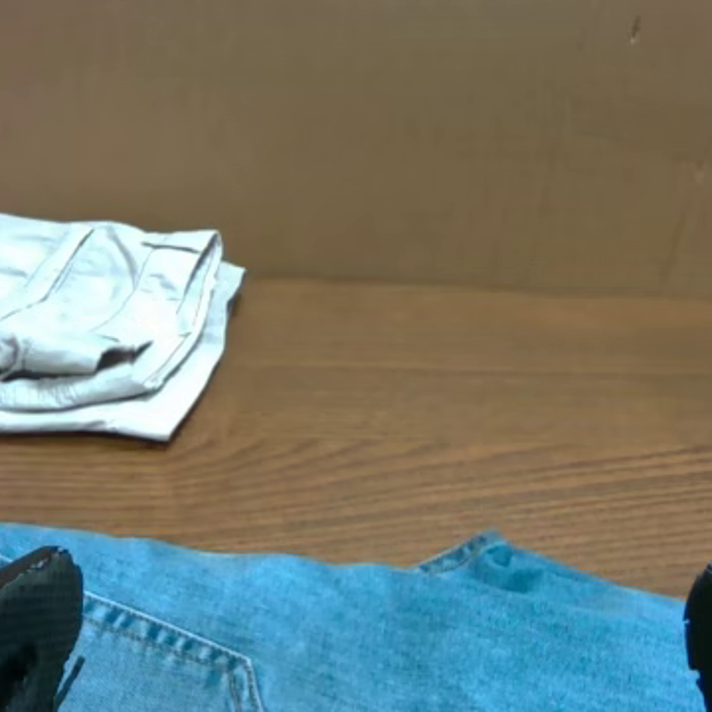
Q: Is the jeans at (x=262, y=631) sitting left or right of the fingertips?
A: Left, no doubt.
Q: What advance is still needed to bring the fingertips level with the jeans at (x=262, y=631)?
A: Approximately 5 inches.
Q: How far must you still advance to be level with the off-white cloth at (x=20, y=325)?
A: Still 12 inches.
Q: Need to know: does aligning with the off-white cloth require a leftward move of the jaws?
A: yes
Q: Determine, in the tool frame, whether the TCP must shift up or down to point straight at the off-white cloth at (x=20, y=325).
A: In the gripper frame, pointing straight at the off-white cloth at (x=20, y=325) requires the gripper to move down.
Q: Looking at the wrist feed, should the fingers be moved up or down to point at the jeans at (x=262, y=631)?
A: It has to go down to point at the jeans at (x=262, y=631).
